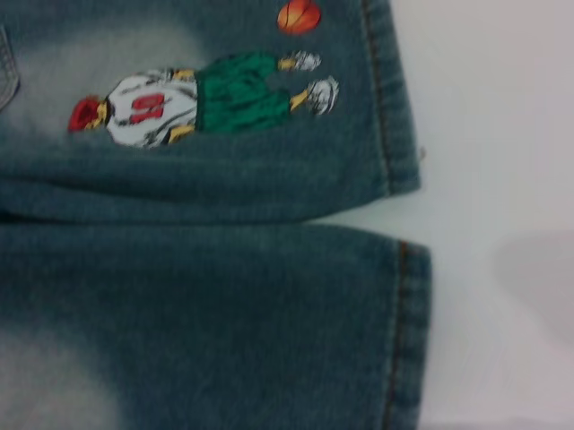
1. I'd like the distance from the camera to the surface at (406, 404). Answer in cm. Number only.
23.8
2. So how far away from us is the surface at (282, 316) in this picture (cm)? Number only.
26.2
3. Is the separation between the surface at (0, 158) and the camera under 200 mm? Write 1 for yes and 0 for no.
0
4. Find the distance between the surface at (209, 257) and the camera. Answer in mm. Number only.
275
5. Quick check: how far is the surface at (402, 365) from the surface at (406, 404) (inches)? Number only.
0.7
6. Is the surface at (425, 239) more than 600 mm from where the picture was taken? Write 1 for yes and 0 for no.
0
